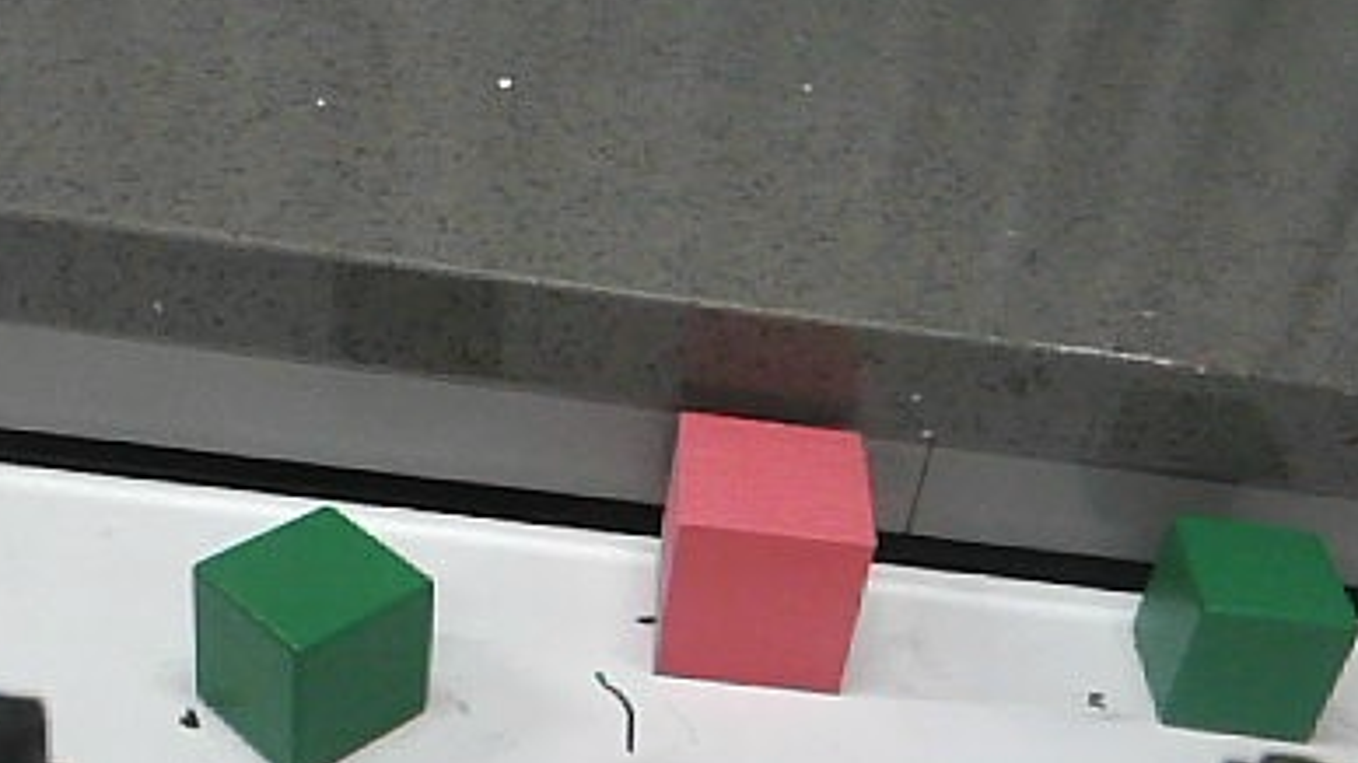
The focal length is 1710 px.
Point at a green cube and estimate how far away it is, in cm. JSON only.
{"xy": [309, 610], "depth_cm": 46.4}
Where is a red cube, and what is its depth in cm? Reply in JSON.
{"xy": [768, 505], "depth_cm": 51.2}
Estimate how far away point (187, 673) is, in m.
0.508
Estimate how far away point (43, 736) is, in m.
0.093
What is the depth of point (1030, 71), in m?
0.746
